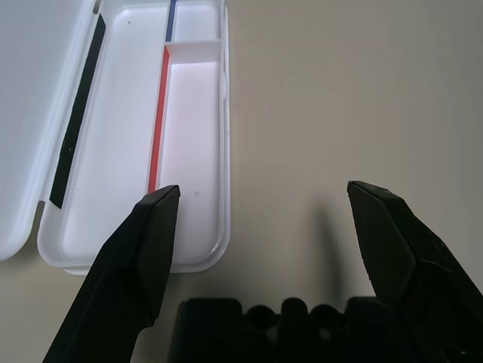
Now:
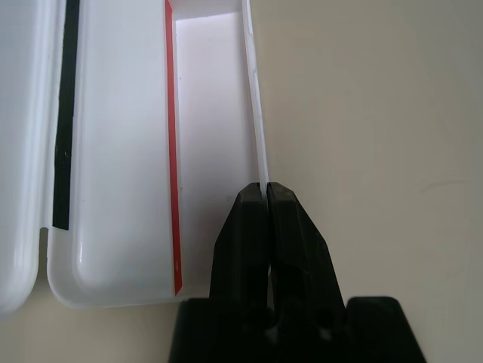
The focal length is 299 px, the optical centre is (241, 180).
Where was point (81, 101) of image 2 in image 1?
[96, 102]
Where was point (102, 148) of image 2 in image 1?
[103, 138]
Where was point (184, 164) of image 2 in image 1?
[166, 160]
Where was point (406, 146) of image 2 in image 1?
[345, 173]
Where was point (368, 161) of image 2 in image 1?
[313, 179]
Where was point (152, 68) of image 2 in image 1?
[158, 87]
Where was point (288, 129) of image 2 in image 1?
[253, 146]
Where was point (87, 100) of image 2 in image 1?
[101, 102]
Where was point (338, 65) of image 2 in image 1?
[301, 107]
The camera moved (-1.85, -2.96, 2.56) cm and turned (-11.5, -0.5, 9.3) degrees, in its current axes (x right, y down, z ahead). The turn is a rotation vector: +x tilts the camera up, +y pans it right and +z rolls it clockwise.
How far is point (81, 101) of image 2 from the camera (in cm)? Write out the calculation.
Same point in image 1: (96, 102)
Lens distortion: small
Without the rotation = (96, 102) rotated by (11.5, 0.5, -9.3) degrees = (73, 61)
Shift in y = 61 - 101 = -40 px
Pixels from centre = 61 - 180 = -119 px
Depth = (focal length * move down - pixels from centre * move ahead) / shift = (299 * (-2.96) - (-119) * 2.56) / (-40) = (-885.04 - (-304.64)) / (-40) = -580.4 / (-40) = 14.5 cm
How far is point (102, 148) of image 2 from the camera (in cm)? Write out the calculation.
Same point in image 1: (103, 138)
Lens distortion: small
Without the rotation = (103, 138) rotated by (11.5, 0.5, -9.3) degrees = (90, 99)
Shift in y = 99 - 148 = -49 px
Pixels from centre = 99 - 180 = -81 px
Depth = (focal length * move down - pixels from centre * move ahead) / shift = (299 * (-2.96) - (-81) * 2.56) / (-49) = (-885.04 - (-207.36)) / (-49) = -677.68 / (-49) = 13.8 cm
